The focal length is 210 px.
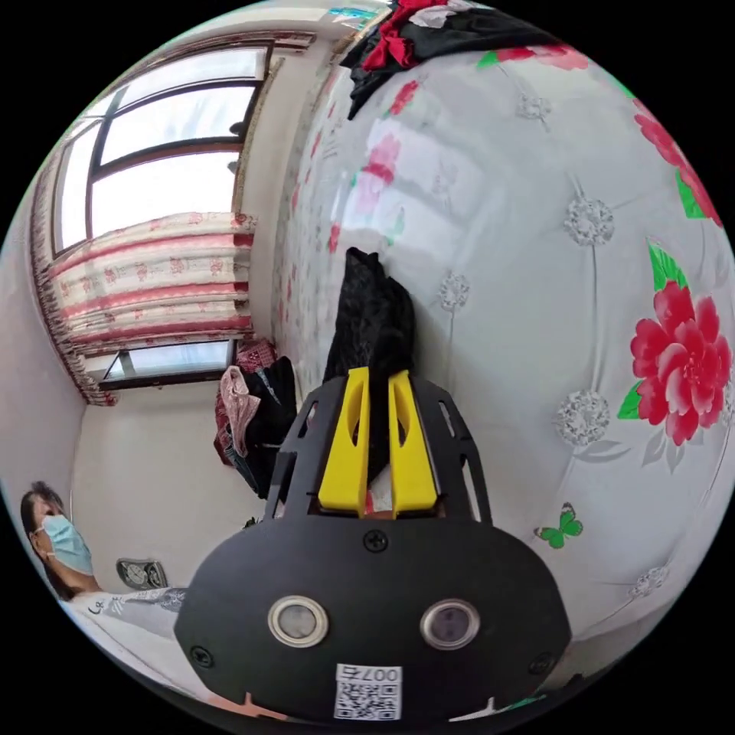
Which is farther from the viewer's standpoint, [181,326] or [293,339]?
[181,326]

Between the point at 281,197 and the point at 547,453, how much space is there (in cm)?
255.0

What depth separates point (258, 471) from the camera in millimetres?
1269

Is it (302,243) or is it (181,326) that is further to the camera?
(181,326)

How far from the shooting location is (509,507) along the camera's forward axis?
0.172m

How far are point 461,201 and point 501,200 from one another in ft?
0.191

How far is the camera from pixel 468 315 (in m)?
0.220

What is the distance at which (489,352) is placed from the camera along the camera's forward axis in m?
0.201

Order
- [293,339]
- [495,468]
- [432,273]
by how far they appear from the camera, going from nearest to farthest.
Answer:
[495,468] < [432,273] < [293,339]

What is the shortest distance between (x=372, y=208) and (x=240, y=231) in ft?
6.619

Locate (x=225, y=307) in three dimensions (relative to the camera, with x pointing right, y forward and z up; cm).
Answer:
(-162.1, 213.1, 76.9)

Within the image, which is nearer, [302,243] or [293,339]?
[302,243]

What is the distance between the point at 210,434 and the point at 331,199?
2940mm

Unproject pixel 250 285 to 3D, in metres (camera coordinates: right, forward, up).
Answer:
(-1.296, 2.132, 0.996)

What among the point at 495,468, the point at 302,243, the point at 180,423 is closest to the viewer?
the point at 495,468

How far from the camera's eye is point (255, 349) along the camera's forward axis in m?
2.589

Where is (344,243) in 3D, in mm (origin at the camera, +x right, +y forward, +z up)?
(-52, 511, 348)

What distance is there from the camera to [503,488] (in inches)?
7.17

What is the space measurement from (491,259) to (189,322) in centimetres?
290.3

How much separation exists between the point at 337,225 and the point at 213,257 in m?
2.010

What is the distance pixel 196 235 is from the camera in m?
1.442

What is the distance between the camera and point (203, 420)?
7.871ft

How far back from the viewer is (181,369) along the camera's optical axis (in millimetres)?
2069
